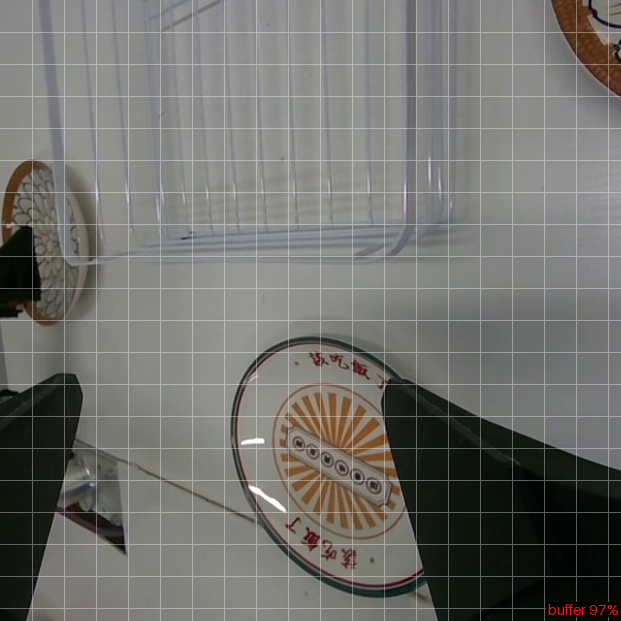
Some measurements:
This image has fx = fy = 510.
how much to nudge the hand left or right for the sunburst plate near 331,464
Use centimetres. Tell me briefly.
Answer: I'd say 7.8 centimetres to the right.
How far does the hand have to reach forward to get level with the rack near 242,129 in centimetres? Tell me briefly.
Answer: Around 31.0 centimetres to go.
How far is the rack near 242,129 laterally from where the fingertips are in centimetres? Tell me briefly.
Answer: Something like 1.0 centimetres to the right.
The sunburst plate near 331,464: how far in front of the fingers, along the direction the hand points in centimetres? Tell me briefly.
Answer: Approximately 9.2 centimetres.
